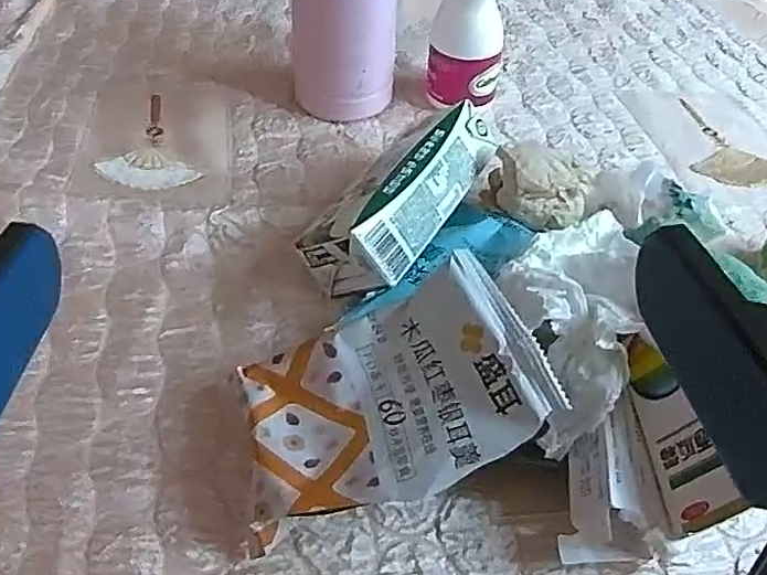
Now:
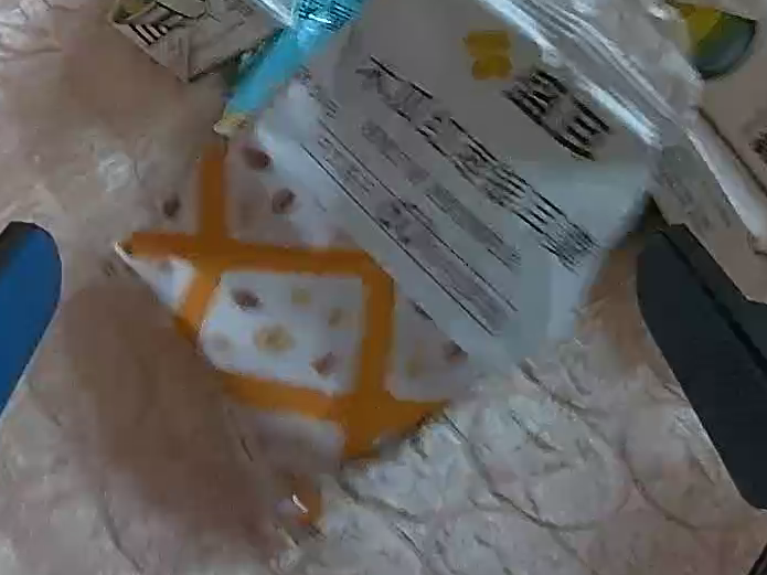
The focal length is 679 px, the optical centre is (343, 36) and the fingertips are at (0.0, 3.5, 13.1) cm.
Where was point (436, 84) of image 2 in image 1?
[439, 345]
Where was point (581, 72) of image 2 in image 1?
[518, 365]
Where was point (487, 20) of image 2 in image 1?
[476, 319]
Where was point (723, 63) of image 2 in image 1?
[662, 391]
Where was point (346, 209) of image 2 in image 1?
[365, 393]
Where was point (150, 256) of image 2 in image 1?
[255, 380]
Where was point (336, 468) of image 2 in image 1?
[287, 515]
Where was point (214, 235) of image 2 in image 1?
[292, 381]
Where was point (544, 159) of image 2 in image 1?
[479, 405]
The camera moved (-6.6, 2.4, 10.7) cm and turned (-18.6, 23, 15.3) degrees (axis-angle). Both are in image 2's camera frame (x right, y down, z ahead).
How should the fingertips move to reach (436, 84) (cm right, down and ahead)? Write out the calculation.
Same point in image 1: (439, 345)
Lens distortion: too large to triangulate
Depth ≈ 15.0 cm
Right of the camera = (x − centre x) × depth / focal length = (436 − 343) × 15.0 / 679 = 2.1 cm
Down from the camera = (y − centre y) × depth / focal length = (84 − 36) × 15.0 / 679 = 1.1 cm
From the fingertips = (right, down, depth) − fingertips = (2.1, 1.1, 15.0) − (0.0, 3.5, 13.1) = (2.1, -2.4, 1.9) cm
Between the fingers? no
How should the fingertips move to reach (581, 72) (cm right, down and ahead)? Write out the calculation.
Same point in image 1: (518, 365)
Lens distortion: too large to triangulate
Depth ≈ 14.3 cm
Right of the camera ≈ 5.2 cm
Down from the camera ≈ 0.8 cm
From the fingertips = (right, down, depth) − fingertips = (5.2, 0.8, 14.3) − (0.0, 3.5, 13.1) = (5.2, -2.7, 1.2) cm
Between the fingers? no
